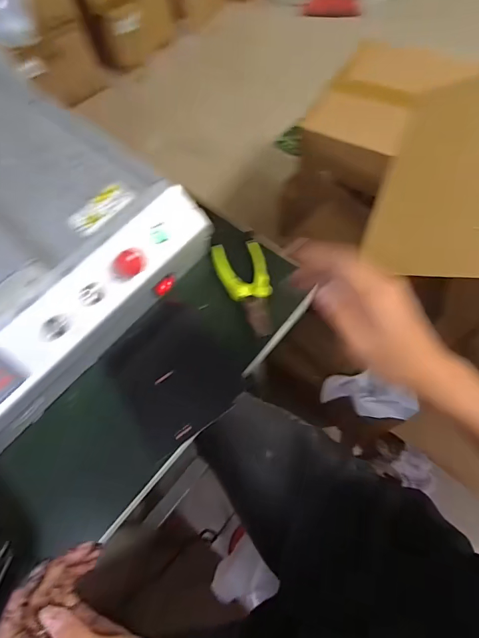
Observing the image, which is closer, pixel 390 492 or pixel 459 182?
pixel 459 182

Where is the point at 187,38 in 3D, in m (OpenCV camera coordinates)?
(-0.268, -1.460, 1.891)

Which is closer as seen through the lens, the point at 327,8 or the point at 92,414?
the point at 92,414

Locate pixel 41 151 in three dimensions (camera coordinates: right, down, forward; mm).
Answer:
(-245, -211, 475)

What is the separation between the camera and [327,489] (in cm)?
49.5

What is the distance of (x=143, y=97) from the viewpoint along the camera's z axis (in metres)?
1.902

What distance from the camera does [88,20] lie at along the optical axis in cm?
155.0

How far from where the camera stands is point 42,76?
1.515m

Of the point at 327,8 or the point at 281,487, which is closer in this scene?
the point at 281,487

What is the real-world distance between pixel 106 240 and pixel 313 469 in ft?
1.308

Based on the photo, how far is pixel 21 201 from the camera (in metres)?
0.438

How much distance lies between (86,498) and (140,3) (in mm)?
2039

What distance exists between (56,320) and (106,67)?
1.804 metres

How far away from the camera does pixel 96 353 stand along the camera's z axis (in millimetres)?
487

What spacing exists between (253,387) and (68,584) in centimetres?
57.4

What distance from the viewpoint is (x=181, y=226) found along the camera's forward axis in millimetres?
455

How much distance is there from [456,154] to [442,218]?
91mm

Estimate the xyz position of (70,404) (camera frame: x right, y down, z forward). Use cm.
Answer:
(-20.6, 10.2, 49.5)

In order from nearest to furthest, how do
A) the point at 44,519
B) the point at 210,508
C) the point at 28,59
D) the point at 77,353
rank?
the point at 77,353
the point at 44,519
the point at 210,508
the point at 28,59

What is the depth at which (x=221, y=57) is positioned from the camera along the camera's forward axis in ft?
6.538

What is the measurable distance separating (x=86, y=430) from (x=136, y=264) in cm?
23.7

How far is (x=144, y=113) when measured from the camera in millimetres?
1958

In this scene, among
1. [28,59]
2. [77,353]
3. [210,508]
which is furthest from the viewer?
[28,59]
